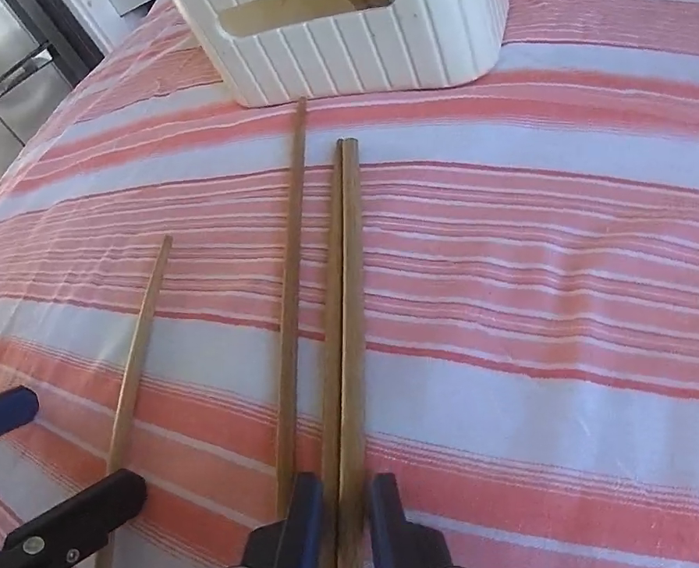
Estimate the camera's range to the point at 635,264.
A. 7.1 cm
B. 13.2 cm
B
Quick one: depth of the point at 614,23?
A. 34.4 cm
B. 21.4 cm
B
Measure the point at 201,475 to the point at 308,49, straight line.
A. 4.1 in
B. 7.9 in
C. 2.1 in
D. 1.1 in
B
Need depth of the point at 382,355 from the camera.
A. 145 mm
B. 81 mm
A
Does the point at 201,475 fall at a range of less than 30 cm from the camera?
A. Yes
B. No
A
